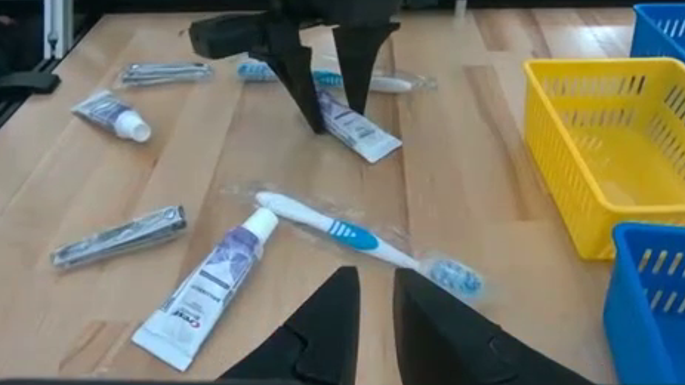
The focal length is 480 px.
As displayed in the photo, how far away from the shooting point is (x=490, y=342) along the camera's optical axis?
0.069 metres

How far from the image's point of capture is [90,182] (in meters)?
0.344

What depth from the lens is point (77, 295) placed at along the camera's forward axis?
27.3 cm

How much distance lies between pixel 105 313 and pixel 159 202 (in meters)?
0.088

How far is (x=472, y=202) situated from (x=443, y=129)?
8.3 centimetres

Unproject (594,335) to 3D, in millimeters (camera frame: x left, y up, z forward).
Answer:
(-131, -74, 248)

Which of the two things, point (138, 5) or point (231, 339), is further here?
point (138, 5)

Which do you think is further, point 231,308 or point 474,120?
point 474,120

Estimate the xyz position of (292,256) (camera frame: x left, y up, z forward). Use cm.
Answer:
(3.1, -3.9, 29.0)

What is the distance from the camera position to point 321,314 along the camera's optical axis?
0.256 ft

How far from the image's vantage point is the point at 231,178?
344 millimetres

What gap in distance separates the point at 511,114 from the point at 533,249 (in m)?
0.144

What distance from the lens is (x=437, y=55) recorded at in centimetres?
47.0

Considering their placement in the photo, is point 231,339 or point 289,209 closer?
point 231,339

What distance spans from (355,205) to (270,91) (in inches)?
6.45

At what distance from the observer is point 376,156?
13.97 inches

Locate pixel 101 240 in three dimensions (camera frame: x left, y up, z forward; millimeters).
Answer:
(148, -30, 291)

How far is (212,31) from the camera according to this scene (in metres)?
0.303

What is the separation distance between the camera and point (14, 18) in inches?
22.31

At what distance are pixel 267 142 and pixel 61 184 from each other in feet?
0.498

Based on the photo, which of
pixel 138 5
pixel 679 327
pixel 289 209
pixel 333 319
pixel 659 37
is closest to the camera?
pixel 333 319

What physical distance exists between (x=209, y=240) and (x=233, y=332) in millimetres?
70

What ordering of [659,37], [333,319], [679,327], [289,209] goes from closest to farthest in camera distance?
[333,319] < [679,327] < [289,209] < [659,37]
